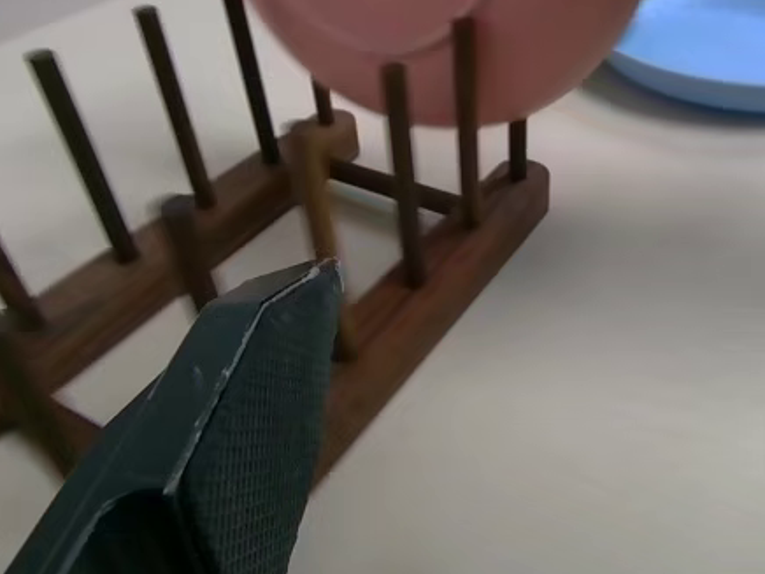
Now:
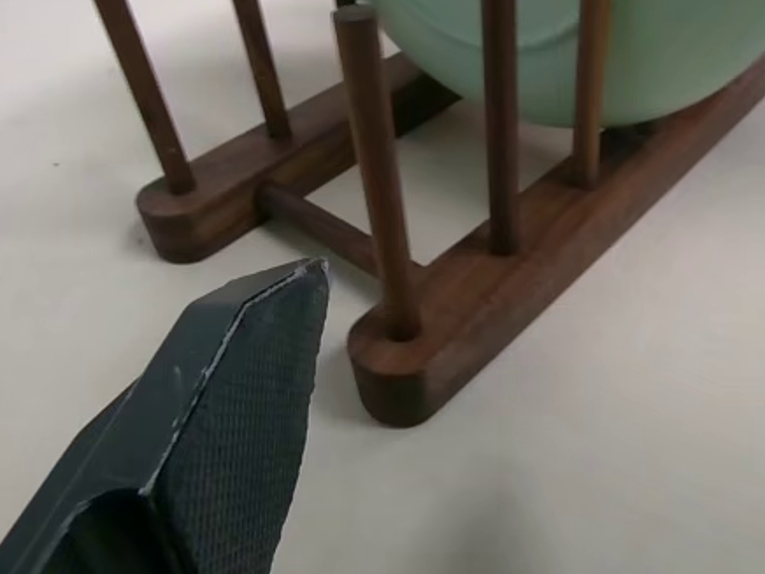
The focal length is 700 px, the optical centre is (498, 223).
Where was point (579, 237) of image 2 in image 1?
[345, 406]
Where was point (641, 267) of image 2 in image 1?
[415, 422]
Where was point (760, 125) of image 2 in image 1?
[544, 242]
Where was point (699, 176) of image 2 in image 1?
[481, 307]
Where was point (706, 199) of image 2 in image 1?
[485, 333]
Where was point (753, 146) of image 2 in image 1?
[536, 267]
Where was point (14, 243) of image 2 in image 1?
out of view
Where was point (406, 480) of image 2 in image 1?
out of view
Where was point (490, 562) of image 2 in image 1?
out of view
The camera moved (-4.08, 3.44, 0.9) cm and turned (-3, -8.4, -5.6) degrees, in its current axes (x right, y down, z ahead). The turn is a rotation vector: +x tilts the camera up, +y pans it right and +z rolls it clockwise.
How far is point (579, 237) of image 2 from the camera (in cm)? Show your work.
Match in image 1: (345, 406)
Lens distortion: small
Without the rotation = (345, 406) rotated by (3, 8.4, 5.6) degrees = (436, 353)
Parallax in x = 436 − 579 = -143 px
Pixels from centre = 436 − 498 = -62 px
Depth = (focal length × move right − pixels from centre × move ahead) ÷ parallax = (700 × (-4.08) − (-62) × 0.9) ÷ (-143) = (-2856 − (-55.8)) ÷ (-143) = -2800.2 ÷ (-143) = 19.6 cm
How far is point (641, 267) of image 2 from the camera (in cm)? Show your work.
Match in image 1: (415, 422)
Lens distortion: small
Without the rotation = (415, 422) rotated by (3, 8.4, 5.6) degrees = (501, 378)
Parallax in x = 501 − 641 = -140 px
Pixels from centre = 501 − 498 = 3 px
Depth = (focal length × move right − pixels from centre × move ahead) ÷ parallax = (700 × (-4.08) − 3 × 0.9) ÷ (-140) = (-2856 − 2.7) ÷ (-140) = -2858.7 ÷ (-140) = 20.4 cm
